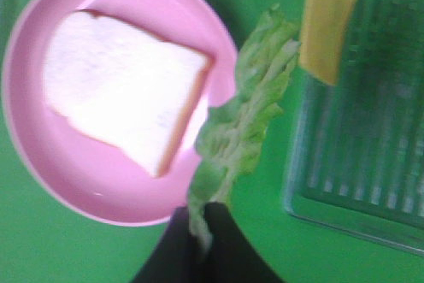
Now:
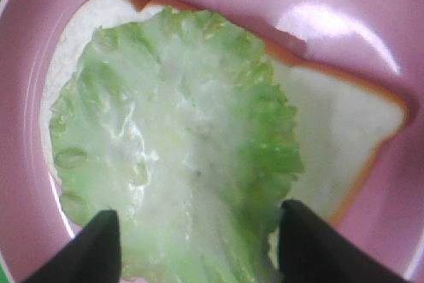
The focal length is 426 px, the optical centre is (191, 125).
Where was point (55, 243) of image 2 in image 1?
[45, 147]
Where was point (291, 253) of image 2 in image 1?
on the gripper
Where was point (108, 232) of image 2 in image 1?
on the gripper
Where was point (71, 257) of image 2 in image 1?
on the gripper
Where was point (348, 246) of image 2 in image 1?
on the gripper
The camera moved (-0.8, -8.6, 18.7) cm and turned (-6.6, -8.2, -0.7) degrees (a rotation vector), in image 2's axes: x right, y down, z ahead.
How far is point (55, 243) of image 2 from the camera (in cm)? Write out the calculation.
Match in image 1: (45, 147)
Lens distortion: small
Corrected for the turn = (45, 147) rotated by (6.6, 8.2, 0.7) degrees = (110, 97)
Shift in y = 97 - 243 = -146 px
Pixels from centre = 97 - 125 = -28 px
Depth = (focal length * move down - pixels from centre * move ahead) / shift = (426 * (-8.6) - (-28) * 18.7) / (-146) = (-3663.6 - (-523.6)) / (-146) = -3140 / (-146) = 21.5 cm
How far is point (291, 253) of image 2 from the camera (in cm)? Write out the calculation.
Match in image 1: it moves with the camera, so can't triangulate
Estimated depth ≈ 10.7 cm
